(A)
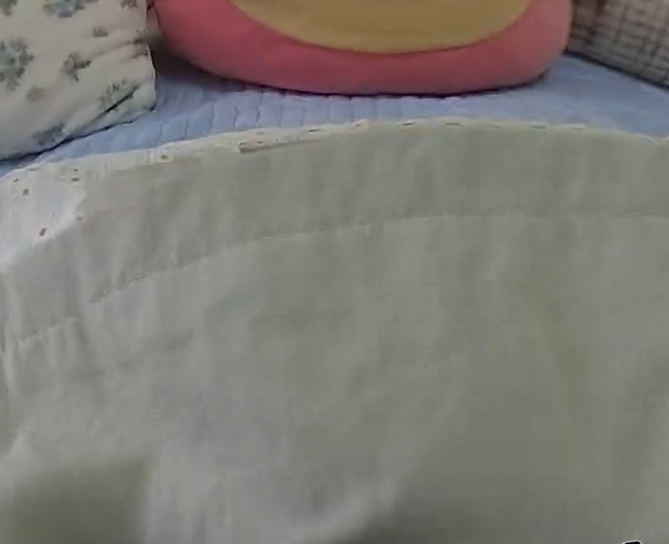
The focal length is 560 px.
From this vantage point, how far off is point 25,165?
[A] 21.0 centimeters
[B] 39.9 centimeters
B

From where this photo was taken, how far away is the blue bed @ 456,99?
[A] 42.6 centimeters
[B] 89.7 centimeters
A

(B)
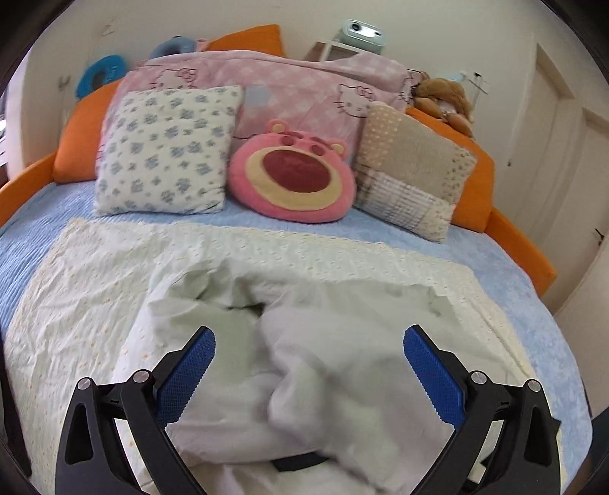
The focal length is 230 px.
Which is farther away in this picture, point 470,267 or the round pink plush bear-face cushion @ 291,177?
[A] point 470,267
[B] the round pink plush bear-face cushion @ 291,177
A

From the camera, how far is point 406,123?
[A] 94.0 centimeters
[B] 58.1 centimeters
B

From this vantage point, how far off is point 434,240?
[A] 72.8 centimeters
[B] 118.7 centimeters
A

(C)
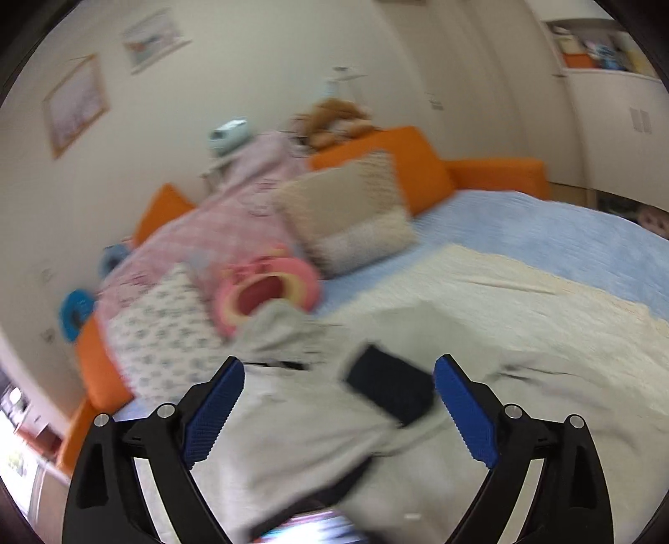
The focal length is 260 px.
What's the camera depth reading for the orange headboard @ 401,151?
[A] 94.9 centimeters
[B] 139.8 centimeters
A

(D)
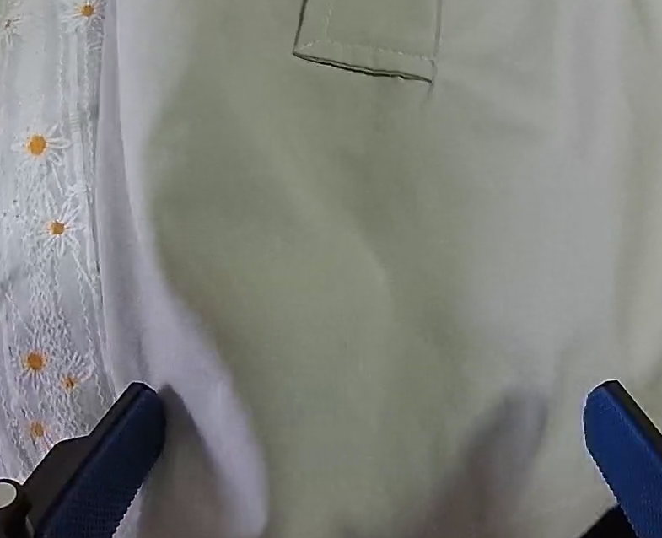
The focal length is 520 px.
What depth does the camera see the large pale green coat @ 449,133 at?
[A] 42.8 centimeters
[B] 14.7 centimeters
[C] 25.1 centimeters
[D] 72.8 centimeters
B

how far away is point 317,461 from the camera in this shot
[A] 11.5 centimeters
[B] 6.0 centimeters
A

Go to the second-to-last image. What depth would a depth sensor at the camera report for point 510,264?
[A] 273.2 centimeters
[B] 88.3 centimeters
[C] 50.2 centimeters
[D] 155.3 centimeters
C

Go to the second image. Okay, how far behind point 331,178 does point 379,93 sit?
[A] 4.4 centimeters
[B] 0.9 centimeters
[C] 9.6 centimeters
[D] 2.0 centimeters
C

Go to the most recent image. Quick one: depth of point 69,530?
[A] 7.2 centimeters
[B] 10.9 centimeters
A

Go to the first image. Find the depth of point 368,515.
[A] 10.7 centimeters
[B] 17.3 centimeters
A

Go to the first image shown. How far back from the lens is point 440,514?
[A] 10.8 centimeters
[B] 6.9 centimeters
A

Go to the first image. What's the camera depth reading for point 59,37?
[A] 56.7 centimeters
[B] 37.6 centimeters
B

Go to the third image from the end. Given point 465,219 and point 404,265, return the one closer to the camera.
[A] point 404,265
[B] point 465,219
A

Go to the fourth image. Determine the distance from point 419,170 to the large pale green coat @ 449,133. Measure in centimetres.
1.6 centimeters

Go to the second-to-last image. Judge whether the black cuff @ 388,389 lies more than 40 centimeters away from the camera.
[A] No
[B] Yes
A

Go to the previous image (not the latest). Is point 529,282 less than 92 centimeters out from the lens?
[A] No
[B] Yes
B

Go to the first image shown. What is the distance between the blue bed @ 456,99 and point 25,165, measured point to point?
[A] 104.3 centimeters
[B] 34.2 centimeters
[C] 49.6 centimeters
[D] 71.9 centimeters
B

